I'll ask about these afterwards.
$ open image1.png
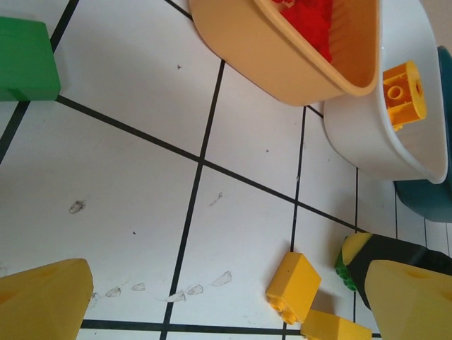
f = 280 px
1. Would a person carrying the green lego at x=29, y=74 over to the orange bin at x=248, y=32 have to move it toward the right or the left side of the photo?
right
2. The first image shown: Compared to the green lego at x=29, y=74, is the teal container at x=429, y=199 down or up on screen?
down
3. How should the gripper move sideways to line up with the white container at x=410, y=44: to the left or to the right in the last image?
right
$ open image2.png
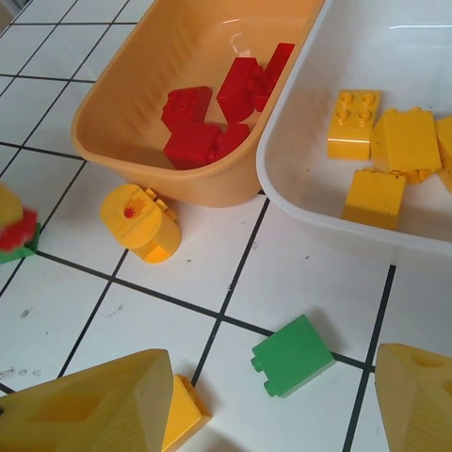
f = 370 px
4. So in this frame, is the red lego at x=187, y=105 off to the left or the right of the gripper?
left
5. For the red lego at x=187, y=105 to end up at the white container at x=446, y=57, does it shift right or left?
right
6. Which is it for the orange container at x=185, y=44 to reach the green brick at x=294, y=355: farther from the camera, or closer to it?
closer
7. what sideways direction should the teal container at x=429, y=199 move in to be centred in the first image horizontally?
left
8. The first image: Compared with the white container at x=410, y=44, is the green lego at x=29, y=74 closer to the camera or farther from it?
closer
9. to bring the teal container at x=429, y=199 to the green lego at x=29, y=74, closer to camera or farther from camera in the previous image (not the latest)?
closer
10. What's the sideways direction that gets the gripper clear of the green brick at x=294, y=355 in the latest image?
left
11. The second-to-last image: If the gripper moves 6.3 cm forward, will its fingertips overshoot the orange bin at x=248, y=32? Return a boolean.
false
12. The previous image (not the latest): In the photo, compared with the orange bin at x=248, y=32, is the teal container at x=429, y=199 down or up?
down
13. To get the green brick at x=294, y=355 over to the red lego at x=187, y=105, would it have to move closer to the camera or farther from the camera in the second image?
farther
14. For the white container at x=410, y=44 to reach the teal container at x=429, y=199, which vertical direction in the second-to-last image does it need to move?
down
